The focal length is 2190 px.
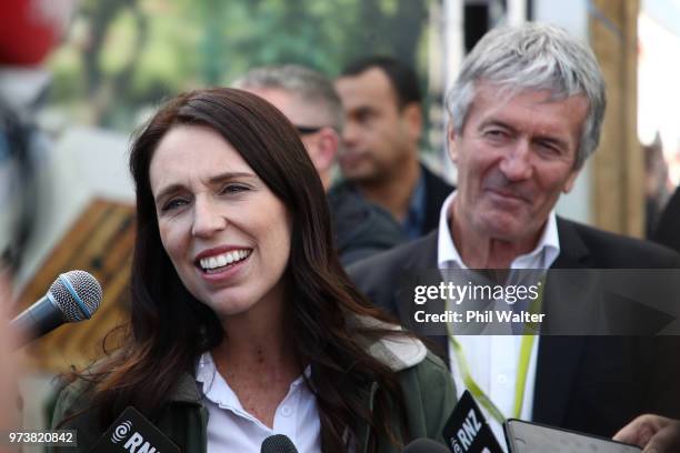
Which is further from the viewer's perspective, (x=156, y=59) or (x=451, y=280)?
(x=156, y=59)

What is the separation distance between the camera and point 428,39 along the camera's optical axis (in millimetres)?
10508

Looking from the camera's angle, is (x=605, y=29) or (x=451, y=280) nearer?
(x=451, y=280)

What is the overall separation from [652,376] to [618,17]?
12.8ft

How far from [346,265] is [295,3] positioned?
3.10 meters

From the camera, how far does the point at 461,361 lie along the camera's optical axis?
5781 mm

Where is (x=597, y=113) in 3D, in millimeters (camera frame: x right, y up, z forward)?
(723, 317, 6141)

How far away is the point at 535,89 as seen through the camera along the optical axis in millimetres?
5961

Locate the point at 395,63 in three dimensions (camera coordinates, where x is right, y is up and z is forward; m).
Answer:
(0.26, 0.78, 10.47)

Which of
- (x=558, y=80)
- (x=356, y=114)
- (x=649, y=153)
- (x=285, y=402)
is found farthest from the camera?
(x=356, y=114)

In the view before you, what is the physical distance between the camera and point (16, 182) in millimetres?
2898

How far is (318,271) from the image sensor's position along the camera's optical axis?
16.9ft

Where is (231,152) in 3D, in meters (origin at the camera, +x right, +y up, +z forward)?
(-0.24, 0.17, 4.88)

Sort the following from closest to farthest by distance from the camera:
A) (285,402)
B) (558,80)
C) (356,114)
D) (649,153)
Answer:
1. (285,402)
2. (558,80)
3. (649,153)
4. (356,114)

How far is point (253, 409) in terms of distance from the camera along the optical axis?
499 cm

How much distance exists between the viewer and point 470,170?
244 inches

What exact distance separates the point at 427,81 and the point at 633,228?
1890 mm

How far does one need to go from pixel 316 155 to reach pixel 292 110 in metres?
0.23

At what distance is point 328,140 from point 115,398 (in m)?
3.83

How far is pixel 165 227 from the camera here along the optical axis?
4891mm

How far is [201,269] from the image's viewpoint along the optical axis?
4840 millimetres

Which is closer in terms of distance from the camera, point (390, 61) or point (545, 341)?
point (545, 341)

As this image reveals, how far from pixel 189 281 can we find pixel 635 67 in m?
4.29
